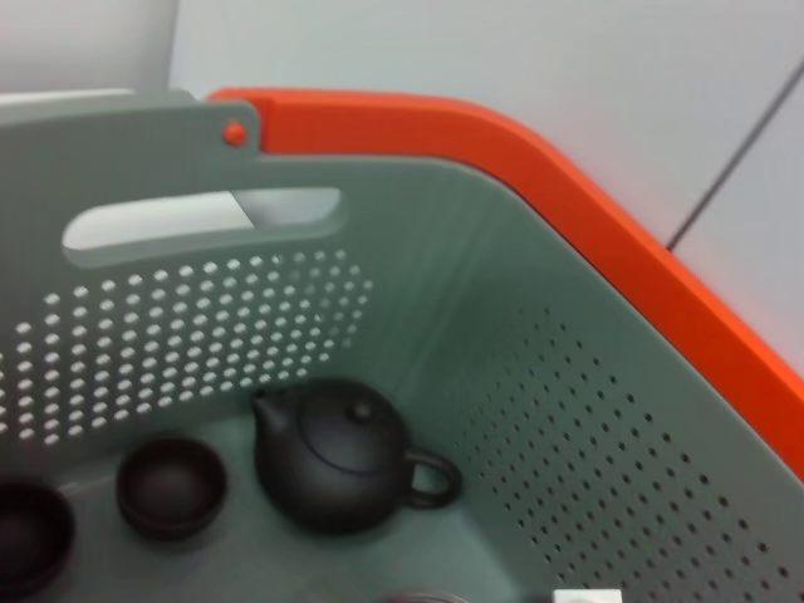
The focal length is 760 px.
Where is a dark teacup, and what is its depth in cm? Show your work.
Position in the image: (172, 483)
Edge pixels: (117, 489), (226, 489)
Span in the image = 226 − 117 = 109 px
True span ≈ 4.7 cm
Depth = focal length × true span / span in the image = 760 × 4.7 / 109 = 32.8 cm
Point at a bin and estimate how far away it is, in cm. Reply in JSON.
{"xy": [564, 416], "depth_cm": 34.0}
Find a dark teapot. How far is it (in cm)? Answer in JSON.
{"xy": [333, 459], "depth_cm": 35.0}
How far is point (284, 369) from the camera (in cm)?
38.6
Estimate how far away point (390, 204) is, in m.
0.34
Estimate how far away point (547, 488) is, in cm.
35.9
